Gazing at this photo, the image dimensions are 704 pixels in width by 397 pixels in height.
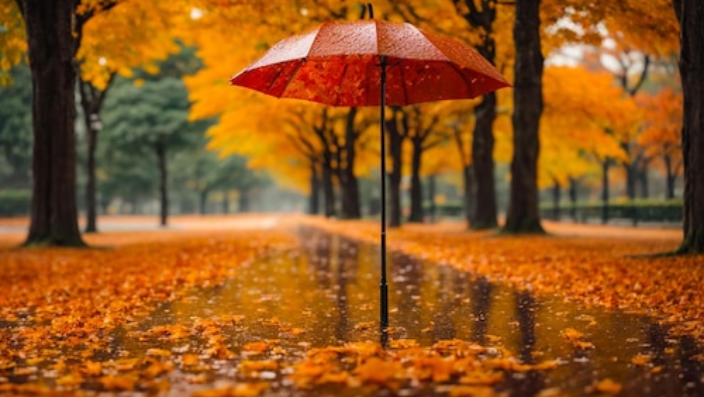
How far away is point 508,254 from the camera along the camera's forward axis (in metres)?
14.3

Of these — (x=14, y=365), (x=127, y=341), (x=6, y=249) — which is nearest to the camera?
(x=14, y=365)

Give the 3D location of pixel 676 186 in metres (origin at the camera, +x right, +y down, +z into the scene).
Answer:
(22.85, -0.85, 53.67)

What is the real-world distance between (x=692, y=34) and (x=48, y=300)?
10.3 meters

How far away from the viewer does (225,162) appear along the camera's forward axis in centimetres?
7217

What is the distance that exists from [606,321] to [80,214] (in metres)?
72.2

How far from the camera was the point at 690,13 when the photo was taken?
12.1 metres

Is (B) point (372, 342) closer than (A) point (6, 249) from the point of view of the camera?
Yes

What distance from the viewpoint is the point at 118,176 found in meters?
65.4

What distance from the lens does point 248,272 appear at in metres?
12.4

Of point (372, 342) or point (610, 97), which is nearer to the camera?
point (372, 342)

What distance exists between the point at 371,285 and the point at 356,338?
4269 millimetres

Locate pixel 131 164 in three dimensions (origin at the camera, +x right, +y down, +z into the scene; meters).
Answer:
(-18.67, -2.92, 63.90)

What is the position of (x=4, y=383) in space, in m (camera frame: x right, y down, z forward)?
(-2.07, 1.11, 4.53)

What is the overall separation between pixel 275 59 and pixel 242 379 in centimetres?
275

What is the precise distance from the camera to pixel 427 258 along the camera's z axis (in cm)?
1528

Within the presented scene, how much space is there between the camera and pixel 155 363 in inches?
194

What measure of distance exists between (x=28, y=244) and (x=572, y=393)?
15.6 meters

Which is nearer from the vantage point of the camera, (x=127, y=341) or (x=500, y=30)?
(x=127, y=341)

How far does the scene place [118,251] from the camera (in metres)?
17.8

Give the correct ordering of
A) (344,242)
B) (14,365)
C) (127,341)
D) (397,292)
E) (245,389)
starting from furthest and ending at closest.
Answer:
(344,242), (397,292), (127,341), (14,365), (245,389)

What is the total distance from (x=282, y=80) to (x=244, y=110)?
2534 centimetres

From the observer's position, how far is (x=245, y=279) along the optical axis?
11.3 meters
